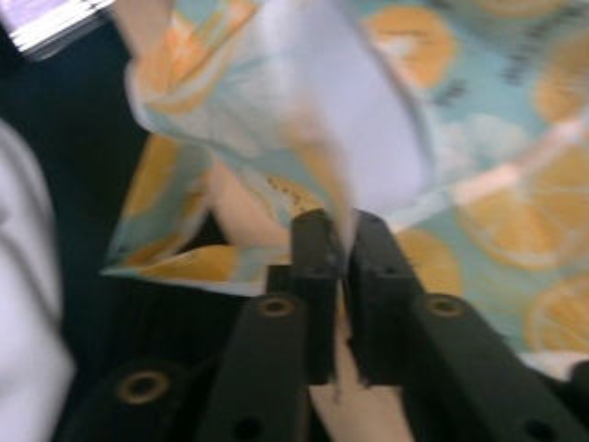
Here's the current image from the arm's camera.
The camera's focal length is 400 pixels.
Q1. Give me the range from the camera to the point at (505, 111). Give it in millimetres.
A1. 157 millimetres.

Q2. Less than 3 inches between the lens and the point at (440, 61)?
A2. No.

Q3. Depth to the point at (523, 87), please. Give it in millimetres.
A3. 158 millimetres.

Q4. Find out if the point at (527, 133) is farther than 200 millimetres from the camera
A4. No.

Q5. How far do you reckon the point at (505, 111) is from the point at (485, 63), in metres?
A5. 0.02 metres.

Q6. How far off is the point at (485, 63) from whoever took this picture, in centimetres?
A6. 16 centimetres.

